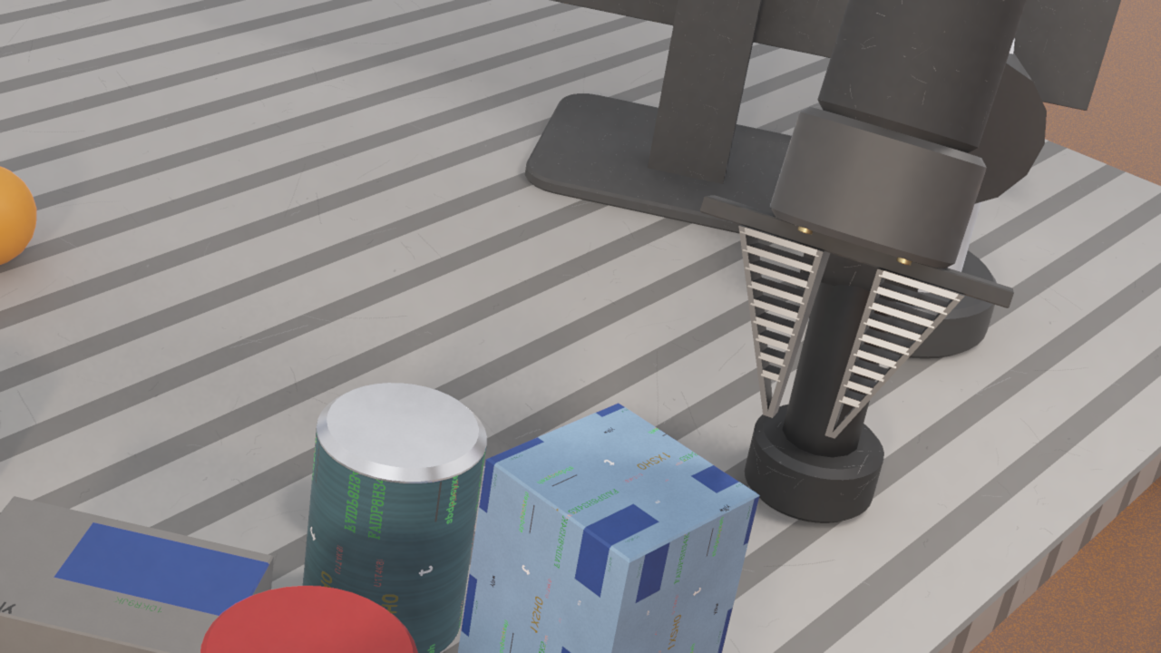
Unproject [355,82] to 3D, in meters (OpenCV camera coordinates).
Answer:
(-0.171, -0.185, 1.375)

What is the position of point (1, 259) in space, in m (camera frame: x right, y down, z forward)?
(-0.335, -0.039, 1.047)

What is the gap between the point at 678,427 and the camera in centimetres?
102.1

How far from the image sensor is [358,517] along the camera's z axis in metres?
0.768

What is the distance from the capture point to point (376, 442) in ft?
2.528

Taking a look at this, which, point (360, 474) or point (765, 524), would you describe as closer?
point (360, 474)

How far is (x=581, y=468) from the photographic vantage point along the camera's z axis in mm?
622

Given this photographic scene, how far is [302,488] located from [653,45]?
721 millimetres

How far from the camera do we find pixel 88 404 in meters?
0.956

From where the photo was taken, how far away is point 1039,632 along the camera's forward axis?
246.9 centimetres

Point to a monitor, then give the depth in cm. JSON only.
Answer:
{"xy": [708, 93], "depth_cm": 125.8}

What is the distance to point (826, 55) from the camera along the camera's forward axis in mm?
1257

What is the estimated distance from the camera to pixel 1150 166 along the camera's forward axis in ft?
13.076

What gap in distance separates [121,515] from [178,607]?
0.583ft

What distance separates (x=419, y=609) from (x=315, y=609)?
15.3 centimetres

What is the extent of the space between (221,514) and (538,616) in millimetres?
314

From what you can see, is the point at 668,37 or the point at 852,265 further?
the point at 668,37

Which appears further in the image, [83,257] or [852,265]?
[83,257]
